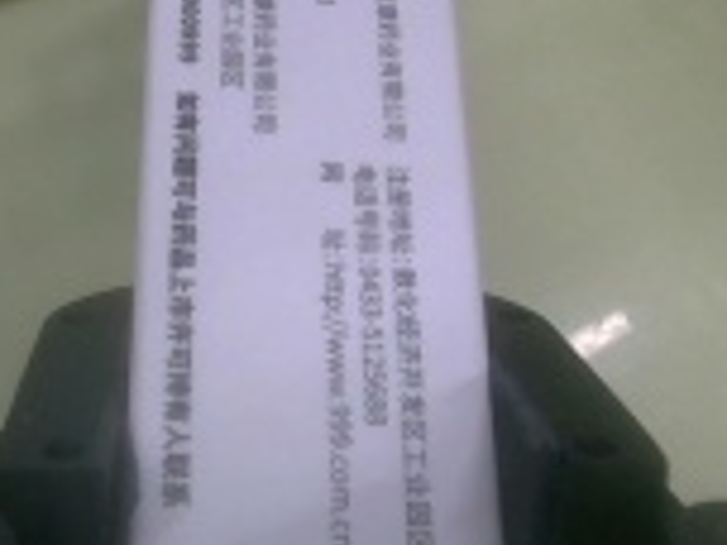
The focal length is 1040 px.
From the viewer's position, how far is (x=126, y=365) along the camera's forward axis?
88 mm

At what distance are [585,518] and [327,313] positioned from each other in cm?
2.7

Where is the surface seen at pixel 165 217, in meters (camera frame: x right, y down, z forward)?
(-0.018, -0.005, 0.090)

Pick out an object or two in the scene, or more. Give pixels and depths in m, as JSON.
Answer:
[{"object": "box", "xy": [308, 169], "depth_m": 0.095}]

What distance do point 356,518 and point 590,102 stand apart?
148 mm

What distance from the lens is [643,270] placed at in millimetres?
201

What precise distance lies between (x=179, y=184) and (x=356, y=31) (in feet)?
0.081

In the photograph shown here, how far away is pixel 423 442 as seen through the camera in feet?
0.284

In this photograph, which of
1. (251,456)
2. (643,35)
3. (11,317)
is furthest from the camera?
(643,35)

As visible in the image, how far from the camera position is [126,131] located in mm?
192

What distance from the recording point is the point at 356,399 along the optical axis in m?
0.087

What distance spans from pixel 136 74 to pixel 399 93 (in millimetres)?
110

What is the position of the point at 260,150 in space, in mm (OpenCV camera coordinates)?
(-10, -11, 95)

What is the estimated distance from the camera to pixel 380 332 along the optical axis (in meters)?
0.090

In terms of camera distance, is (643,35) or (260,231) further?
(643,35)

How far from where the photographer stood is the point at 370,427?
0.283 feet

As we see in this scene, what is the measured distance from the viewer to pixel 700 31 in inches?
8.87

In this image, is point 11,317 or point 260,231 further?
point 11,317
